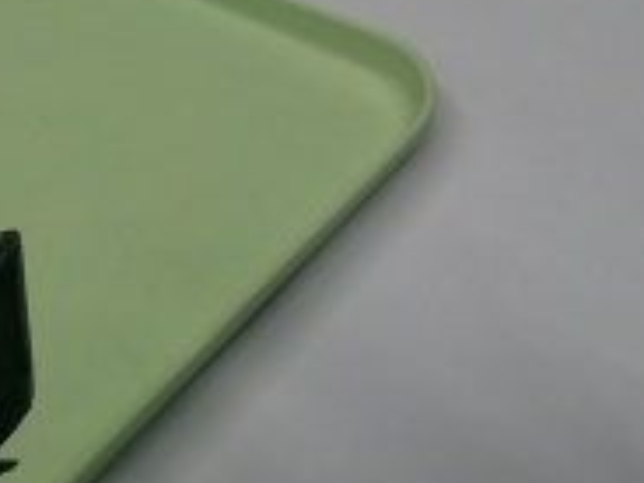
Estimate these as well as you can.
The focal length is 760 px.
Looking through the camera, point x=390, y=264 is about 0.200 m away.
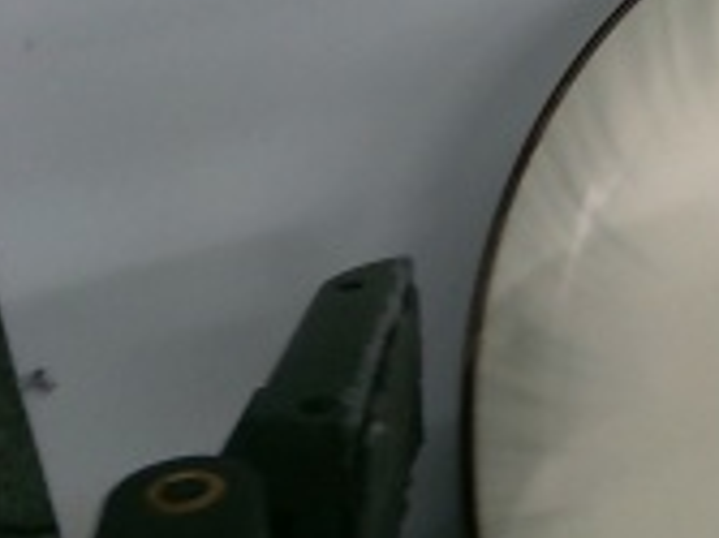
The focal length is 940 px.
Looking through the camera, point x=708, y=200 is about 0.142 m away.
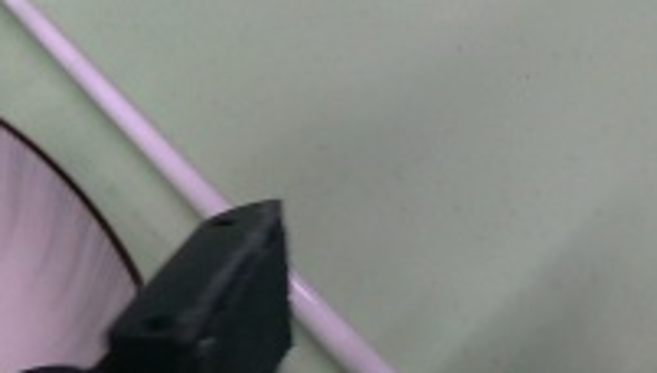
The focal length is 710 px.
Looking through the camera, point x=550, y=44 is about 0.170 m away.
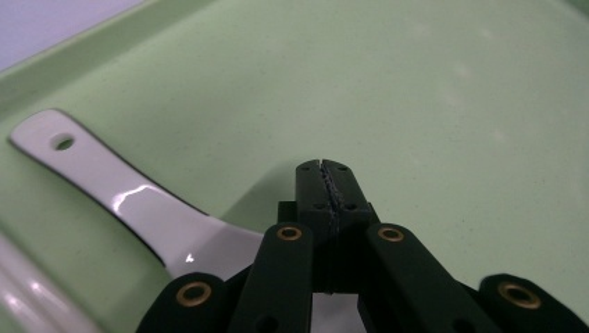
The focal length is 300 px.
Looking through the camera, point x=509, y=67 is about 0.186 m away.
